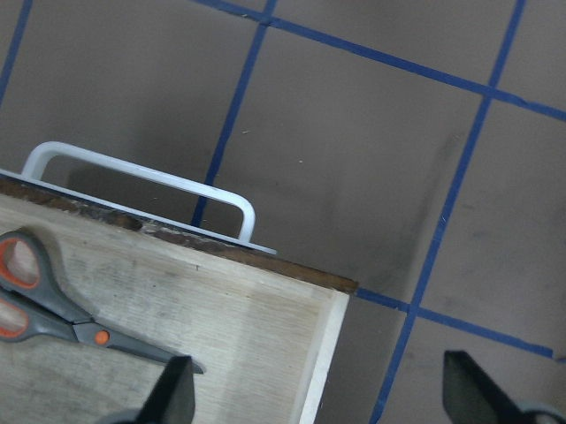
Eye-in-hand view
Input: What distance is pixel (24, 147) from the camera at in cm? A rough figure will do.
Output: Around 43 cm
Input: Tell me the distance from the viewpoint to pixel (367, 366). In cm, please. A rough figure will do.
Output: Around 43 cm
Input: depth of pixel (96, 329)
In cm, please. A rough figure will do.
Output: Around 31 cm
